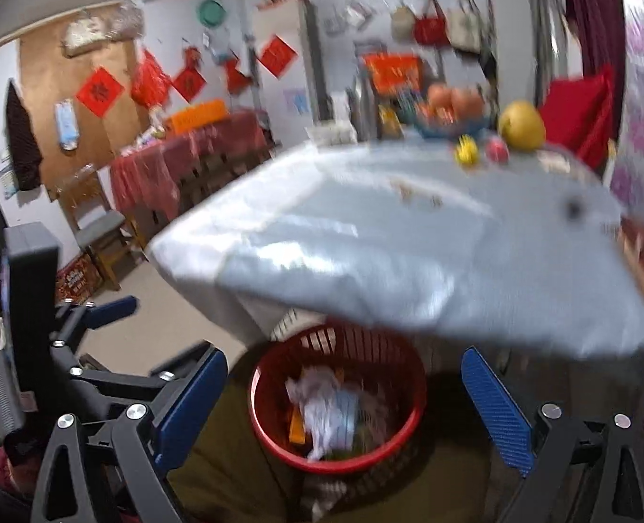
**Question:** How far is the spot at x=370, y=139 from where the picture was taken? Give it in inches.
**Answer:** 27.9 inches.

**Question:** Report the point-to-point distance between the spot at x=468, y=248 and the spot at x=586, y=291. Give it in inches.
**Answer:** 5.5 inches.

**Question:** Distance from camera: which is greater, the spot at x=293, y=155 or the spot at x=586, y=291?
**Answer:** The spot at x=293, y=155.

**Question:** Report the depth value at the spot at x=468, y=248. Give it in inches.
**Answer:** 11.3 inches.

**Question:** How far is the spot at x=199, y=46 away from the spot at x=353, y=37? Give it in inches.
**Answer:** 60.0 inches.

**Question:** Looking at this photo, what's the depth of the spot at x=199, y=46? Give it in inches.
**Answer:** 85.2 inches.

